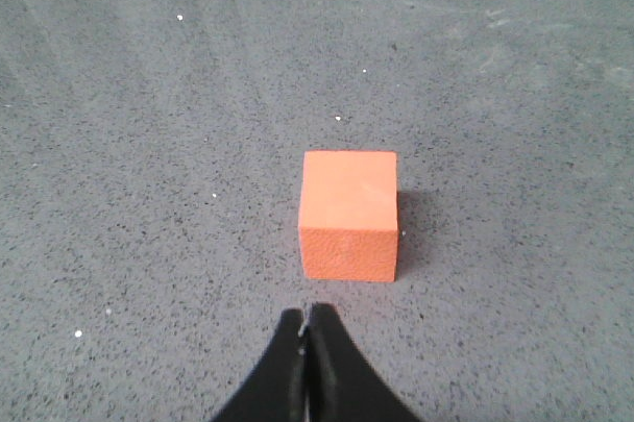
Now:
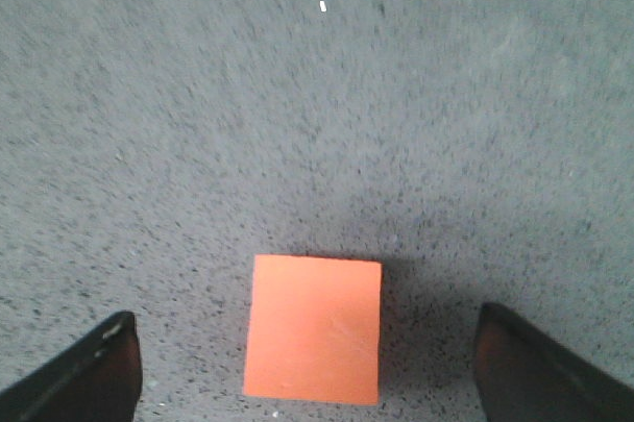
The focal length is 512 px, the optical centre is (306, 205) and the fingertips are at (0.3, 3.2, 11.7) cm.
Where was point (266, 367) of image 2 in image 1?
[314, 211]
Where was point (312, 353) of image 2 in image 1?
[347, 202]
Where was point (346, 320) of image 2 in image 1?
[372, 183]
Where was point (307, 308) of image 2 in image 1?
[343, 178]
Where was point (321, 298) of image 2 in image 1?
[353, 172]
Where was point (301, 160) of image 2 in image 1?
[339, 136]
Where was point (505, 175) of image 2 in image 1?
[498, 137]
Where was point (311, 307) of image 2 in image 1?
[346, 177]
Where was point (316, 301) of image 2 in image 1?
[349, 174]
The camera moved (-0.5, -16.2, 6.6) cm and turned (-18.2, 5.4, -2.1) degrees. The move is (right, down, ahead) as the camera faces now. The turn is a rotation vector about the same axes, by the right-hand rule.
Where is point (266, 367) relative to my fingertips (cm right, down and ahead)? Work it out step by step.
Same point in image 1: (314, 211)
Lens distortion: small
With the camera's turn undone = (314, 211) rotated by (18.2, -5.4, 2.1) degrees = (267, 42)
Shift in y = 42 - 367 = -325 px
Pixels from centre = 42 - 205 = -163 px
Depth = (focal length * move down - pixels from centre * move ahead) / shift = (512 * (-16.2) - (-163) * 6.6) / (-325) = (-8294.4 - (-1075.8)) / (-325) = -7218.6 / (-325) = 22.2 cm
Right of the camera = (x - centre x) * depth / focal length = (266 - 306) * 22.2 / 512 = -1.7 cm
Down from the camera = (y - centre y) * depth / focal length = (367 - 205) * 22.2 / 512 = 7.0 cm
From the fingertips = (right, down, depth) - fingertips = (-1.7, 7.0, 22.2) - (0.3, 3.2, 11.7) = (-2.0, 3.8, 10.5) cm
Between the fingers? no
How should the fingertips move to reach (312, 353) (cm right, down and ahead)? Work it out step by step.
Same point in image 1: (347, 202)
Lens distortion: small
With the camera's turn undone = (347, 202) rotated by (18.2, -5.4, 2.1) degrees = (302, 34)
Shift in y = 34 - 353 = -319 px
Pixels from centre = 34 - 205 = -171 px
Depth = (focal length * move down - pixels from centre * move ahead) / shift = (512 * (-16.2) - (-171) * 6.6) / (-319) = (-8294.4 - (-1128.6)) / (-319) = -7165.8 / (-319) = 22.5 cm
Right of the camera = (x - centre x) * depth / focal length = (312 - 306) * 22.5 / 512 = 0.3 cm
Down from the camera = (y - centre y) * depth / focal length = (353 - 205) * 22.5 / 512 = 6.5 cm
From the fingertips = (right, down, depth) - fingertips = (0.3, 6.5, 22.5) - (0.3, 3.2, 11.7) = (0.0, 3.3, 10.8) cm
Between the fingers? no
